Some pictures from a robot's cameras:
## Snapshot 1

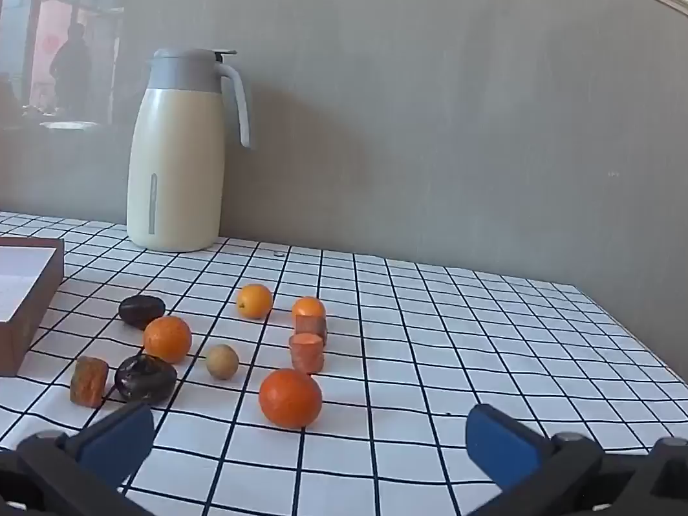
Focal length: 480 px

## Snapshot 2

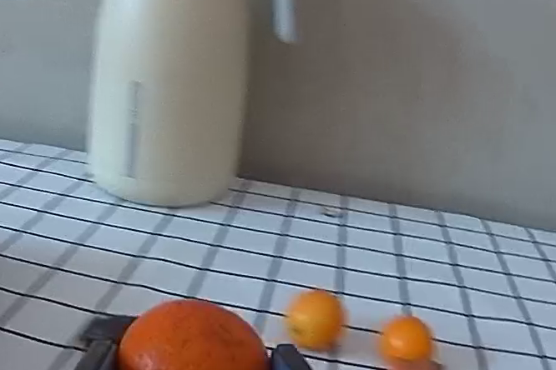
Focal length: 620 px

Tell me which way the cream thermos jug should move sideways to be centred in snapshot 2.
Right
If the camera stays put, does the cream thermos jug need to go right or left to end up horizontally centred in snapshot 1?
Right
